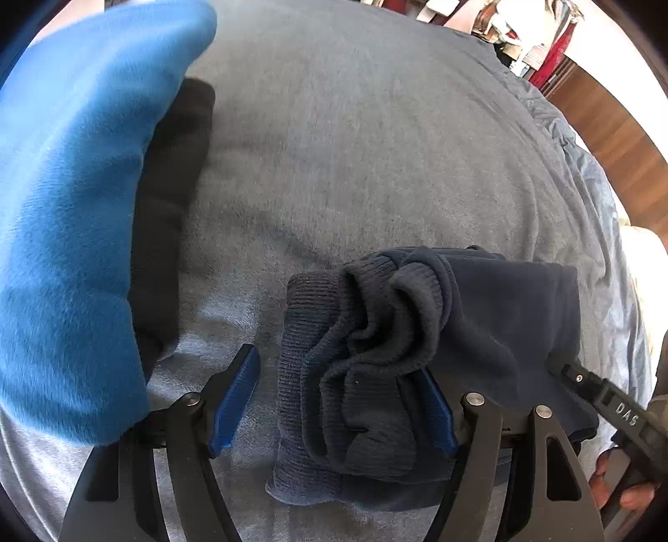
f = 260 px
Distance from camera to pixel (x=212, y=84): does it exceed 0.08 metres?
yep

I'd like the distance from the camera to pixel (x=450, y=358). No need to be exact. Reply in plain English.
Looks like 0.10 metres.

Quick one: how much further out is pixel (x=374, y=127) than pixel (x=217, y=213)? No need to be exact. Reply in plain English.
About 0.05 metres.

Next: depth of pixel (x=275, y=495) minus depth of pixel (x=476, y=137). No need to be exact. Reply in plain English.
Depth difference is -0.14 metres.

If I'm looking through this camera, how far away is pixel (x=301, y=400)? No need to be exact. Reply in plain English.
I'd say 0.08 metres.

